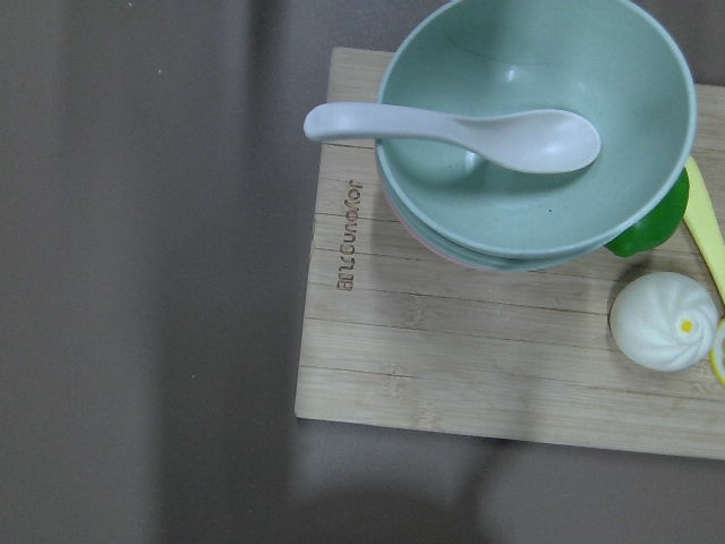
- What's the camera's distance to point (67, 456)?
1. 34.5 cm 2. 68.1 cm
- 1. 34.5 cm
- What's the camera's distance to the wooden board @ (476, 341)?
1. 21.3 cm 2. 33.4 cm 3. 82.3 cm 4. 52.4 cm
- 2. 33.4 cm
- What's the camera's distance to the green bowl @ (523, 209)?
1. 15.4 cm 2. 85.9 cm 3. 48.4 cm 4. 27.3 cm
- 4. 27.3 cm
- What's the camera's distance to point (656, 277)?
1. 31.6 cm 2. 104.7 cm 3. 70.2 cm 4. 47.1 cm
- 1. 31.6 cm
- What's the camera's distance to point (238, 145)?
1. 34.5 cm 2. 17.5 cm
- 1. 34.5 cm
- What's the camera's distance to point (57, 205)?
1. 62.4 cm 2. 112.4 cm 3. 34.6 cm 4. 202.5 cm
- 3. 34.6 cm
